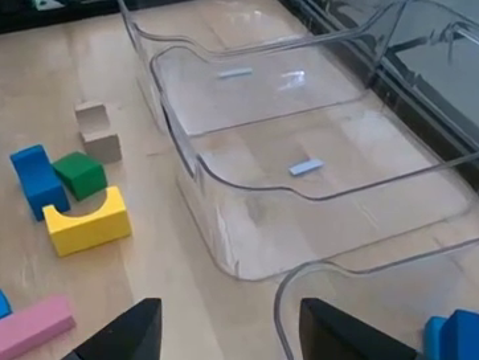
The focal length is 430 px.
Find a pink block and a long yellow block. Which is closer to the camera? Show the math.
Pink block: pixel (24, 330), depth ≈ 28.3 cm
Long yellow block: pixel (77, 232), depth ≈ 32.4 cm
Depths: 28.3 < 32.4
Closer to the camera: pink block
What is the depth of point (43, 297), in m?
0.31
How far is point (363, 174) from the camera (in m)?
0.38
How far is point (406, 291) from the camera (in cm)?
30.4
